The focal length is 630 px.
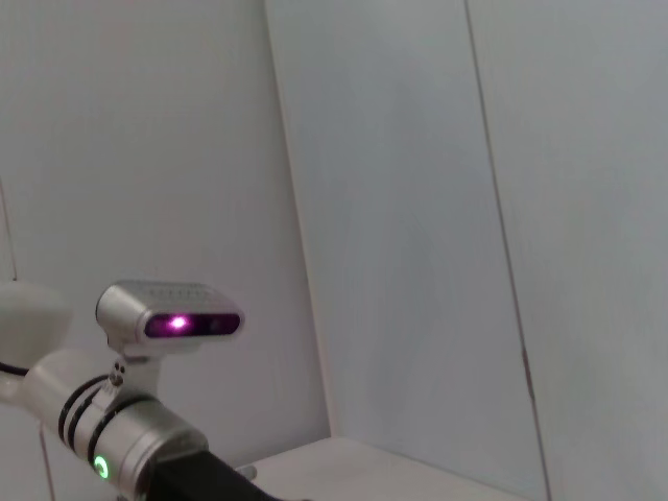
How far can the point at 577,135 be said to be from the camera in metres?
0.47

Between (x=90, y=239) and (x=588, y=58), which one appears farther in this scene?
(x=90, y=239)

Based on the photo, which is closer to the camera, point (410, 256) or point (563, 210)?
point (563, 210)

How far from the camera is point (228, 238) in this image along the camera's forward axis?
79.6 centimetres

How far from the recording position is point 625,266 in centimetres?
45.3

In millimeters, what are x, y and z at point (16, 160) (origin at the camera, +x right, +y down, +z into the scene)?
(-342, -97, 673)

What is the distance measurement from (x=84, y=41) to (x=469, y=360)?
544mm

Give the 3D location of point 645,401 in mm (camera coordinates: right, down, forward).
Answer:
(216, 106, 454)

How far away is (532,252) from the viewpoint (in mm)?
523

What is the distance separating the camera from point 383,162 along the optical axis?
26.77 inches

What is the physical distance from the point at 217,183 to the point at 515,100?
405 mm

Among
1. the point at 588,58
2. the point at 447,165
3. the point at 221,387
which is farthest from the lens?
the point at 221,387

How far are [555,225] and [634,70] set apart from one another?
12.7 centimetres

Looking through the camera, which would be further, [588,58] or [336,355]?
[336,355]

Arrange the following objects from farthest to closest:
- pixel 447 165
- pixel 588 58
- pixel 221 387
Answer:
pixel 221 387
pixel 447 165
pixel 588 58

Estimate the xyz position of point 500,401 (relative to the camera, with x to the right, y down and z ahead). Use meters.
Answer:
(0.146, 0.137, 0.581)

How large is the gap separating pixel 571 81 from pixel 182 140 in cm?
47.0

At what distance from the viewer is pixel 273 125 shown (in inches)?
33.04

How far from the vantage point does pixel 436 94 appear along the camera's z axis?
0.60m

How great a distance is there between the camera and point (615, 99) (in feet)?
1.46

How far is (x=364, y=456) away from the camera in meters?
0.75

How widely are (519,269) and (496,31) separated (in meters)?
0.20

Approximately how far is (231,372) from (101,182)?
0.901 ft
